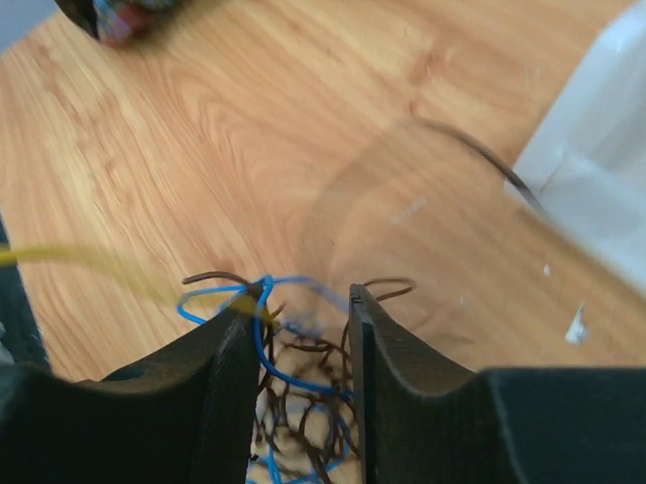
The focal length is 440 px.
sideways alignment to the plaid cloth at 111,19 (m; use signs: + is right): -0.150
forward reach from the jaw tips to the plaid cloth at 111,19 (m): 0.241
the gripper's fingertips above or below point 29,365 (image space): above
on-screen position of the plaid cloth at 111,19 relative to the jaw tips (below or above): above
